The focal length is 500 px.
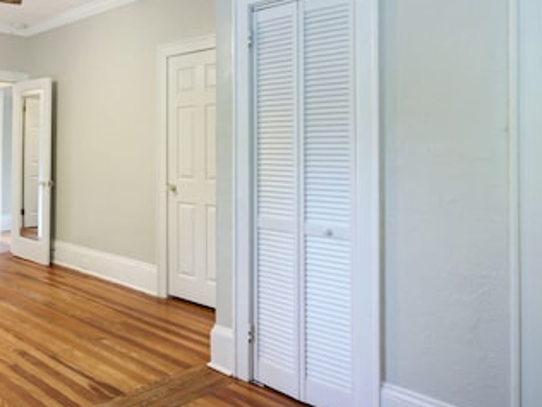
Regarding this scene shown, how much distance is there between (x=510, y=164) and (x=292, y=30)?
47.0 inches

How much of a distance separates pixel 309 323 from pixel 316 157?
0.84 metres

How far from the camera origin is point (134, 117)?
4.50 m

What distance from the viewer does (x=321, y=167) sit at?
253 centimetres

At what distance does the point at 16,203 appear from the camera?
5582mm

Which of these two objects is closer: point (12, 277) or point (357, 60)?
point (357, 60)

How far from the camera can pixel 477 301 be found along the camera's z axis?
85.4 inches

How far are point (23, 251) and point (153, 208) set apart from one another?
2.28 m

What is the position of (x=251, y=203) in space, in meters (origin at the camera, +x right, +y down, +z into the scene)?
(-0.12, -0.01, 2.79)

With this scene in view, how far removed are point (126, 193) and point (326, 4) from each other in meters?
2.87

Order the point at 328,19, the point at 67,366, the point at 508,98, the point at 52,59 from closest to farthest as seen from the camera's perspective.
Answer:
the point at 508,98, the point at 328,19, the point at 67,366, the point at 52,59

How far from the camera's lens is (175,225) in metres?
4.28

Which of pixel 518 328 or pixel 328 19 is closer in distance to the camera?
pixel 518 328

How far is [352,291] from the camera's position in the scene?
246 centimetres

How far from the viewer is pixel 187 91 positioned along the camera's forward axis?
411 centimetres

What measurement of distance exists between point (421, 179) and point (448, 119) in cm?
27

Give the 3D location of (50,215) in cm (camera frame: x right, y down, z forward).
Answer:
(-246, 14, 526)

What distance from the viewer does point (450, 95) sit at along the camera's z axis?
216 cm

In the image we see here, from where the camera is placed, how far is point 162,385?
2779mm

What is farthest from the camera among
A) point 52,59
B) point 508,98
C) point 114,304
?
point 52,59

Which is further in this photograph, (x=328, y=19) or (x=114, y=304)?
(x=114, y=304)

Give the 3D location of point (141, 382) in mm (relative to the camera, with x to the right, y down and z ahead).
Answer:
(-739, 995, 2802)

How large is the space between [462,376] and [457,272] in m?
0.42
